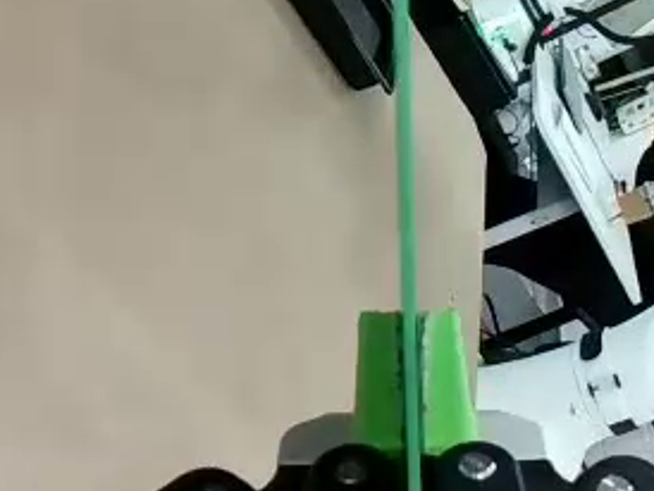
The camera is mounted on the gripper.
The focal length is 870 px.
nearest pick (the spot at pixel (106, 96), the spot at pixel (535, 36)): the spot at pixel (106, 96)
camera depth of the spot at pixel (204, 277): 0.413 m
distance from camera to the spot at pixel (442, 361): 0.133 m
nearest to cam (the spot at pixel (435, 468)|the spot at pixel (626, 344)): the spot at pixel (435, 468)
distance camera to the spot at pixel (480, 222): 0.804 m
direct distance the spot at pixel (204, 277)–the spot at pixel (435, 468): 0.309 m
